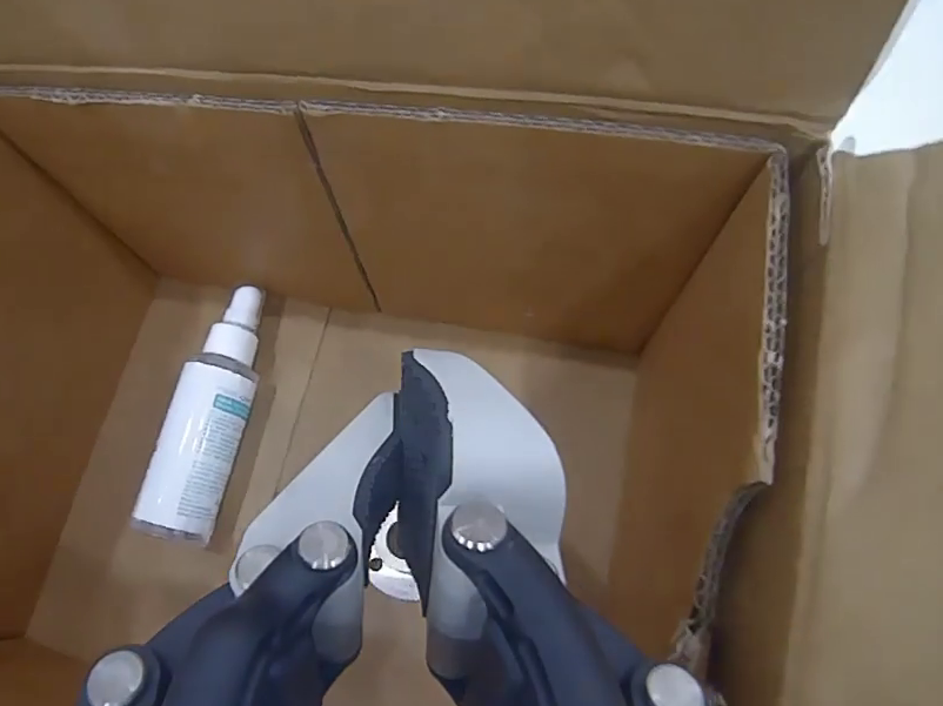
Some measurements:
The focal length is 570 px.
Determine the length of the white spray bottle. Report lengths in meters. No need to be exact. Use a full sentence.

The true length of the white spray bottle, not its pixel size, is 0.14 m.

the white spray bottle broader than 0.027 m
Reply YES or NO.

YES.

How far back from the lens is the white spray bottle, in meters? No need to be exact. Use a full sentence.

Relative to the camera, the white spray bottle sits at a depth of 0.28 m.

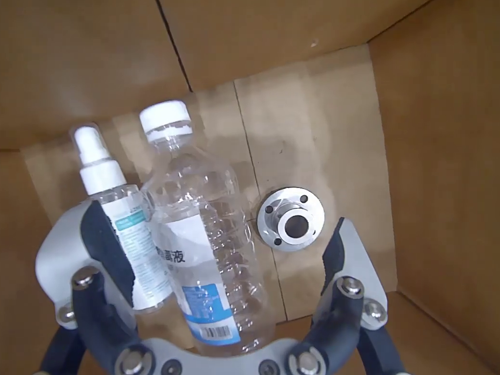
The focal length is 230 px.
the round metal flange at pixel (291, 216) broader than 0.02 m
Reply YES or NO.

YES.

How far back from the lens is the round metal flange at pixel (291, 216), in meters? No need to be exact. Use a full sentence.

Relative to the camera, the round metal flange at pixel (291, 216) sits at a depth of 0.18 m.

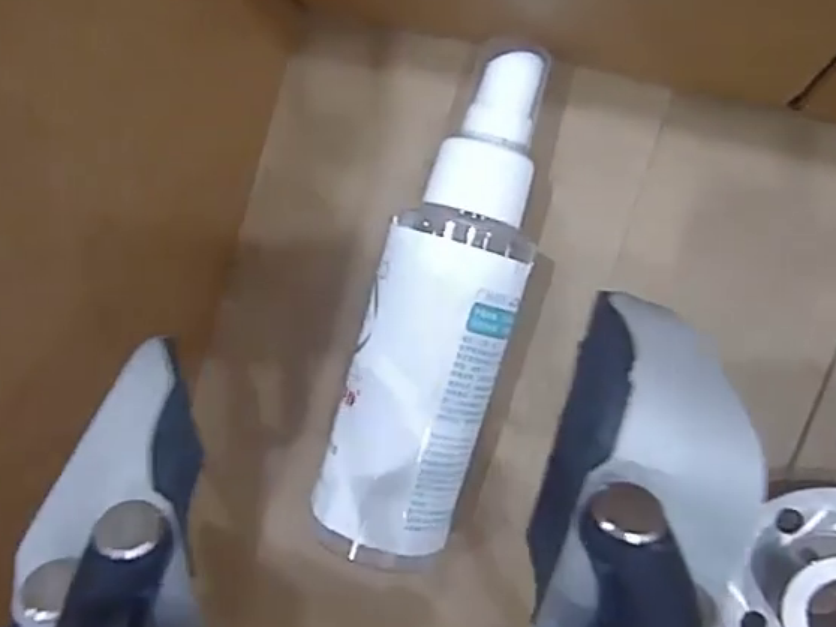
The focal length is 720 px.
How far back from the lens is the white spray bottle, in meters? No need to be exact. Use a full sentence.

Relative to the camera, the white spray bottle sits at a depth of 0.18 m.

